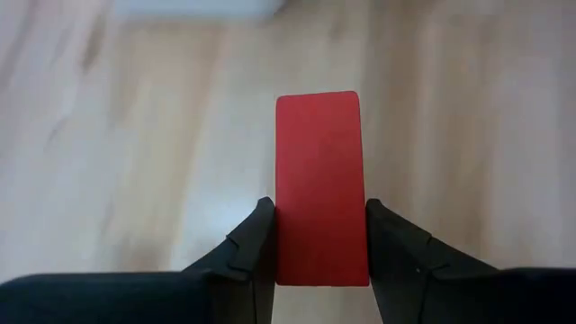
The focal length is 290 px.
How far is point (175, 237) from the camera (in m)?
0.157
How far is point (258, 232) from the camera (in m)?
0.077
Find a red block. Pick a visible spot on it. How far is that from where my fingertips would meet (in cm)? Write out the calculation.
Where the fingertips would meet: pixel (317, 215), depth ≈ 11.0 cm
Red block: pixel (320, 216), depth ≈ 9.4 cm
Ahead = object depth − fingertip depth = 9.4 − 11.0 = -1.6 cm
Right of the fingertips ≈ 0.0 cm
Down from the fingertips ≈ -0.2 cm
Straight-line distance = √(ahead² + right² + down²) = √((-1.6)² + 0.0² + (-0.2)²) = 1.6 cm
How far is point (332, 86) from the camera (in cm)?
17.7
